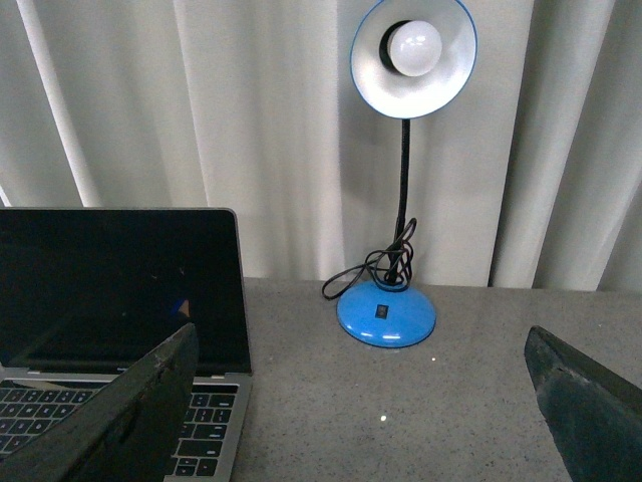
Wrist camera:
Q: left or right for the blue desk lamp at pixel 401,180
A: right
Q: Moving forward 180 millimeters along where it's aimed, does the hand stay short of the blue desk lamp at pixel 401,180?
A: yes
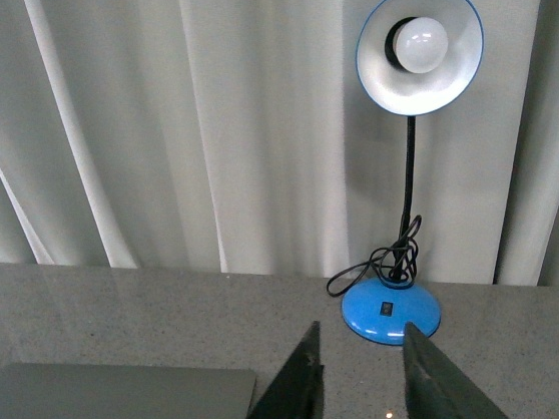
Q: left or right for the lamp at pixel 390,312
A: right
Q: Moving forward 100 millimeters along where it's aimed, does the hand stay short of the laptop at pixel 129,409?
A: yes
